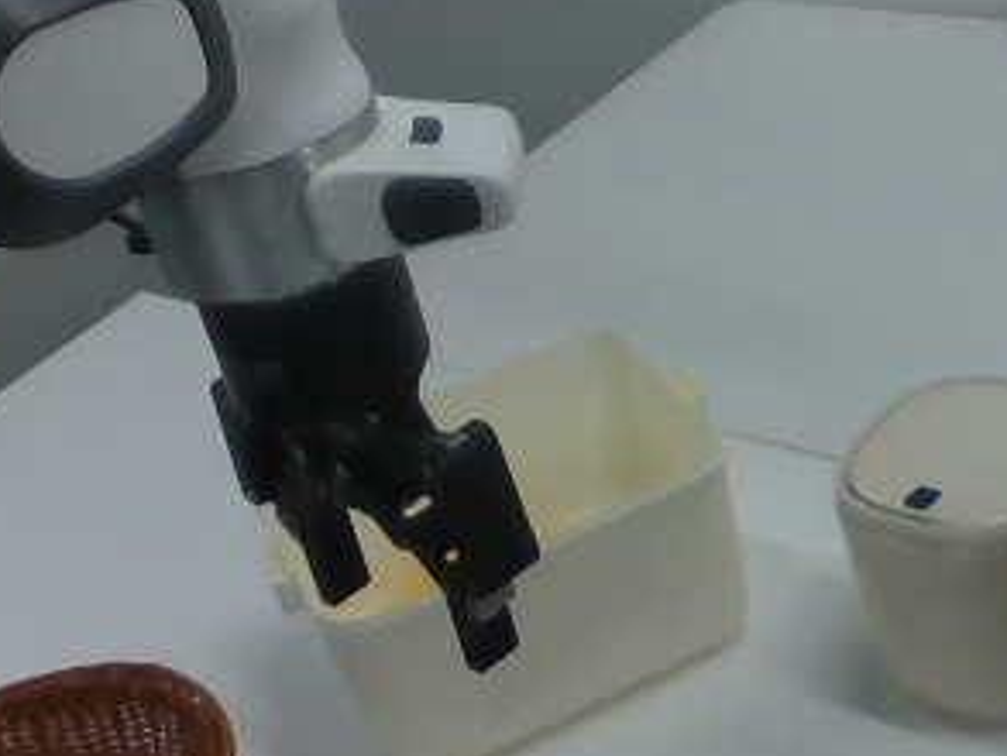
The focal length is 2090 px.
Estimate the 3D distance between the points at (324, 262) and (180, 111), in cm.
8.8
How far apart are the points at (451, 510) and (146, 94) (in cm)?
18.7
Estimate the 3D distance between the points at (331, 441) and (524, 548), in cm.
8.3
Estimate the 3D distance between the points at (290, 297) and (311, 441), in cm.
6.7
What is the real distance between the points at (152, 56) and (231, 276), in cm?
10.0
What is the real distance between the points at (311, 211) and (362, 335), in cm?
5.3
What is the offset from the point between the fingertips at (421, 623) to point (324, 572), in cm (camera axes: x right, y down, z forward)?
-4.0, -1.9, 1.7
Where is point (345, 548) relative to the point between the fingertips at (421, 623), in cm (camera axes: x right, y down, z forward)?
-3.3, -2.8, 2.2
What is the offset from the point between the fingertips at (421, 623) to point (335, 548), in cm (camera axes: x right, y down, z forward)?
-3.7, -2.8, 1.8
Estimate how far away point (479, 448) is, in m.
0.729
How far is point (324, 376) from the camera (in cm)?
72.1
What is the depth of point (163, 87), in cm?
62.1
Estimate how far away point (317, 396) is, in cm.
72.4
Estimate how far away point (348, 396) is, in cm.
72.7
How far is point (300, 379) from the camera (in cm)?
72.1
